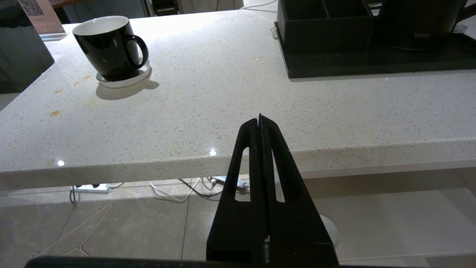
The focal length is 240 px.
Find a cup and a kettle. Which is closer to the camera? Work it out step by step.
Cup: pixel (108, 46), depth ≈ 38.1 cm
Kettle: pixel (416, 24), depth ≈ 43.2 cm
Compare the depths: 38.1 < 43.2
Closer to the camera: cup
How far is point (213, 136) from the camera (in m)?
0.311
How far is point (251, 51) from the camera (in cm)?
46.0
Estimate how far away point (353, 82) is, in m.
0.383
